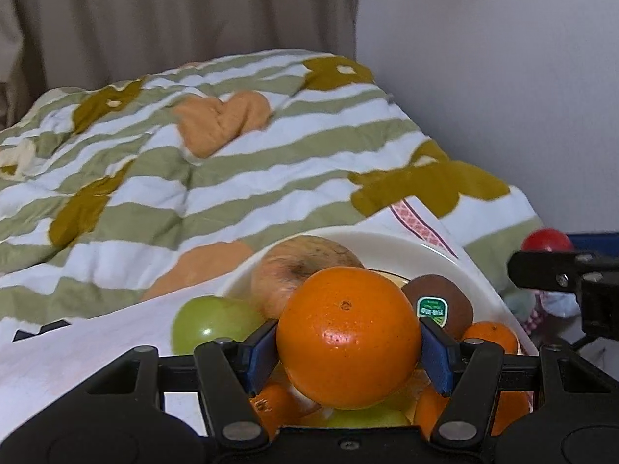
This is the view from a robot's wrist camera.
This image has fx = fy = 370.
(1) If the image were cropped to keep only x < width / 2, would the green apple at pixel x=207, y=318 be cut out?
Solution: No.
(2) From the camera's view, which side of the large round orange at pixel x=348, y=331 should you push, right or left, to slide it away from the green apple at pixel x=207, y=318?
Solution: Left.
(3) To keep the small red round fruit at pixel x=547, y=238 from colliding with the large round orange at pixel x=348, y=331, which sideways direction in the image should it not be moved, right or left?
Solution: Left.
